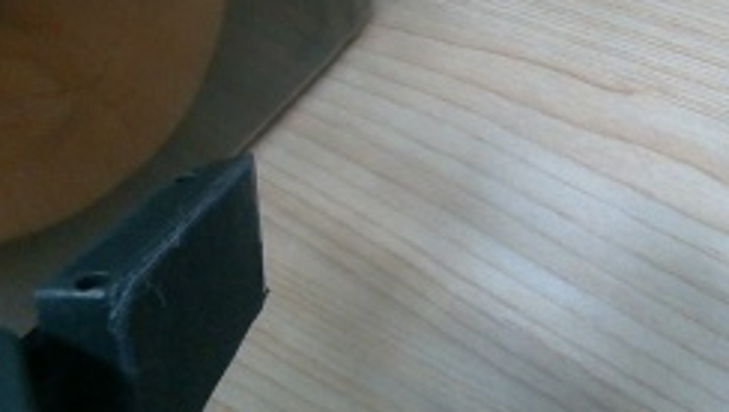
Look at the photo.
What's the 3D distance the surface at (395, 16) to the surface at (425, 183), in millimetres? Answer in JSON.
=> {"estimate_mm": 64}
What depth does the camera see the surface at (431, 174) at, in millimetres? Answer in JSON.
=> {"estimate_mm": 166}
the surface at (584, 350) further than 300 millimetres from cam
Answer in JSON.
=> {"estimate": false}
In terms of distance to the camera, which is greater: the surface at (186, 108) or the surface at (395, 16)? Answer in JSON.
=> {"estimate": "surface at (395, 16)"}
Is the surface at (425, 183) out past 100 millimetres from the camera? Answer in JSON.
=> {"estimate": true}
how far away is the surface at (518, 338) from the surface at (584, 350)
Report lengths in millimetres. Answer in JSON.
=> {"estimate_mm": 14}
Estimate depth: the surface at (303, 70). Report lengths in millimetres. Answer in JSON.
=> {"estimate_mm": 184}
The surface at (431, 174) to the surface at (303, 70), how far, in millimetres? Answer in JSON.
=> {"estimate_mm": 49}
